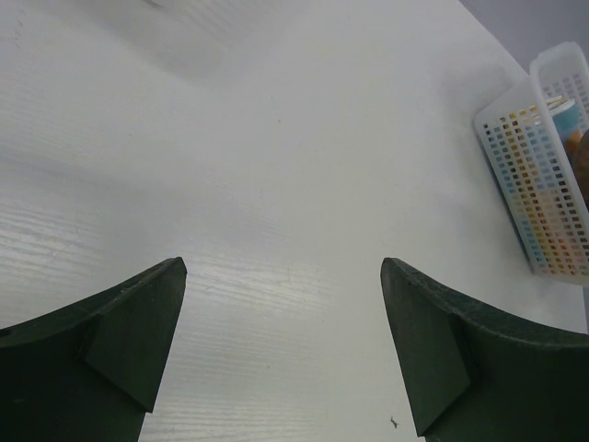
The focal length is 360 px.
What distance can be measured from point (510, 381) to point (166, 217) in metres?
0.229

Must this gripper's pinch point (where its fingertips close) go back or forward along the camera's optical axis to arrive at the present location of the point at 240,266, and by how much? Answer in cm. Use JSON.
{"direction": "forward", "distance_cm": 12.6}

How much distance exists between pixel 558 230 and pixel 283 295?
42.6cm

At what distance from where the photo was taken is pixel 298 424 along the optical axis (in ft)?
0.918

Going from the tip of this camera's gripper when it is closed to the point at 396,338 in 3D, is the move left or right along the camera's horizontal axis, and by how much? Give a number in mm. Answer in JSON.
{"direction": "right", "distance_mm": 42}

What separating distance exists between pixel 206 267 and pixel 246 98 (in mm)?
147

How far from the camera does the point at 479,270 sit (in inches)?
18.57

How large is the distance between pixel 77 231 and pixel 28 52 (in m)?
0.114

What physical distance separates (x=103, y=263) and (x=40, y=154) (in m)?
0.075

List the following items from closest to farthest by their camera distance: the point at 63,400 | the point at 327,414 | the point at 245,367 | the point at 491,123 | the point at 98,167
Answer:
the point at 63,400, the point at 98,167, the point at 245,367, the point at 327,414, the point at 491,123

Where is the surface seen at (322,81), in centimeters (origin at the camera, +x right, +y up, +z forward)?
(2.6, 14.7, 36.4)

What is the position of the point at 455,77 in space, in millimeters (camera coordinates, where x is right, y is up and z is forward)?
(234, 220, 529)

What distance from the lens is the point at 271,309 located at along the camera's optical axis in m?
0.284

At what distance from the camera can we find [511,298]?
1.670ft

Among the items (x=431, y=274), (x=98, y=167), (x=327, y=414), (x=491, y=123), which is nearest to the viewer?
(x=98, y=167)

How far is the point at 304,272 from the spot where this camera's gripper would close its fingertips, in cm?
16.1

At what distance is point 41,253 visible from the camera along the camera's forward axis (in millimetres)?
205

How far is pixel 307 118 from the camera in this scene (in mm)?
344

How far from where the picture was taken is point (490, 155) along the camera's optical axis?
531mm

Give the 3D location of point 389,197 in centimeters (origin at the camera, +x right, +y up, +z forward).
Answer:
(10.1, 3.1, 39.2)

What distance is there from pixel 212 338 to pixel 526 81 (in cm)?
46.9

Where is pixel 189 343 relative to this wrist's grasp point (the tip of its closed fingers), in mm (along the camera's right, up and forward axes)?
(-67, -63, 93)

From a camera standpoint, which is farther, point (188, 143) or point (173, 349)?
point (188, 143)

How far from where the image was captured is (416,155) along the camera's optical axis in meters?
0.436

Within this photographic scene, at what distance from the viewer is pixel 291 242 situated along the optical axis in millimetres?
307

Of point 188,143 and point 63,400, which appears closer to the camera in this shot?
point 63,400

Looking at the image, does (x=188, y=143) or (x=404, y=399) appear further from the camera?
(x=404, y=399)
